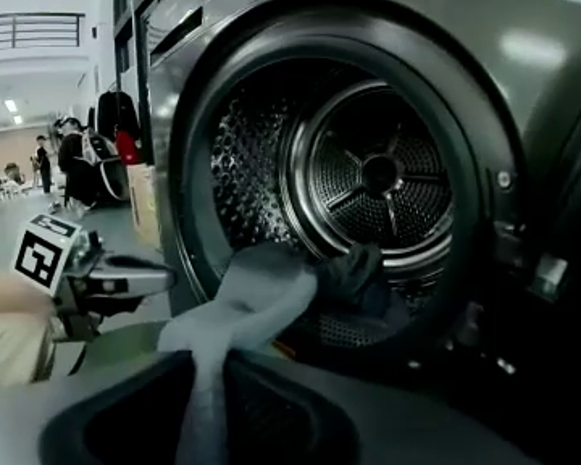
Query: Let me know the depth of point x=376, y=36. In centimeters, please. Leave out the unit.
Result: 18.5
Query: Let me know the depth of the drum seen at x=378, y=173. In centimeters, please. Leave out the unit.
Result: 67.0
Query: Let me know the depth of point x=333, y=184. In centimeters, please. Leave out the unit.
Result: 75.5
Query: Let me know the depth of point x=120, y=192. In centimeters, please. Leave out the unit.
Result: 197.7
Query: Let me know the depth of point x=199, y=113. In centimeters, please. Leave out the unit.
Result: 32.1
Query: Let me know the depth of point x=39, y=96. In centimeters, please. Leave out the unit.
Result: 276.1
